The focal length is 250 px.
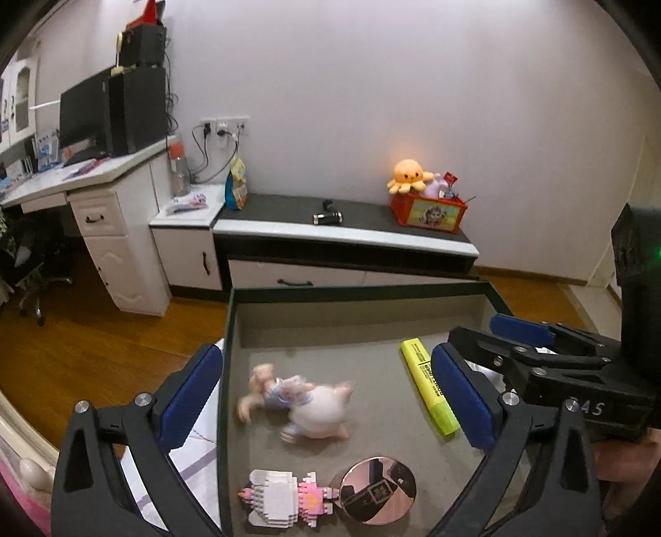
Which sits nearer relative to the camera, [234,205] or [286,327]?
[286,327]

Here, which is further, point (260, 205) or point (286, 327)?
point (260, 205)

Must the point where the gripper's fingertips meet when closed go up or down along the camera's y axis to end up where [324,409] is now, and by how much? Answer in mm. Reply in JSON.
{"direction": "down", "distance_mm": 56}

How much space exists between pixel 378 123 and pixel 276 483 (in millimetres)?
1249

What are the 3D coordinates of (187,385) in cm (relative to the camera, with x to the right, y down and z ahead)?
(-4.9, 4.0, 7.4)

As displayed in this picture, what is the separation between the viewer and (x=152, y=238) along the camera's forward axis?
3.013 ft

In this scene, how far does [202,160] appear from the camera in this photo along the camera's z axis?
107.1 centimetres

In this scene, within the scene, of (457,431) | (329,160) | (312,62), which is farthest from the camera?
(329,160)

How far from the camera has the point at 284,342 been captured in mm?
232

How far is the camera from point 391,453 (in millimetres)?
158

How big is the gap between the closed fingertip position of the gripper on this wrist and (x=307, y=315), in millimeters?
104

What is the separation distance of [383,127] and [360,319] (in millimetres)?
1091

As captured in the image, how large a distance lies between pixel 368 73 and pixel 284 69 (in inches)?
14.53

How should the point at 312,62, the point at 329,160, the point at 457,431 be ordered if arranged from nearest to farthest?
the point at 457,431, the point at 312,62, the point at 329,160

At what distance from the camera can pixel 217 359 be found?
10.1cm

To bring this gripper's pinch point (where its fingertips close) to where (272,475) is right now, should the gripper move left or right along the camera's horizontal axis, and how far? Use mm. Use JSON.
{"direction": "left", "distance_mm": 32}

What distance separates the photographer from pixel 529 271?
1.618 metres

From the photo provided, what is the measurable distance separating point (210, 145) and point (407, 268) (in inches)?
42.71

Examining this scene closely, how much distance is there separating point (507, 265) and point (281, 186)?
1.685m

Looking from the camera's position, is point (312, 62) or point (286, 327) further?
point (312, 62)

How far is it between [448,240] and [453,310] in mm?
933

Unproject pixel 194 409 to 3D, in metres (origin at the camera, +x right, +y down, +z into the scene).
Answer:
(-0.048, 0.051, 0.075)

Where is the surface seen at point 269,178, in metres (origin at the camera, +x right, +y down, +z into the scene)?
(-0.273, -0.460, 1.175)

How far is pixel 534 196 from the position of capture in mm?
1208

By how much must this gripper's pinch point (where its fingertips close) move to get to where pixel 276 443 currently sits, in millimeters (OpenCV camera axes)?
(-36, 95, 28)

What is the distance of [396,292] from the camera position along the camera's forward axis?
239 millimetres

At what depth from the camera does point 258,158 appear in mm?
1108
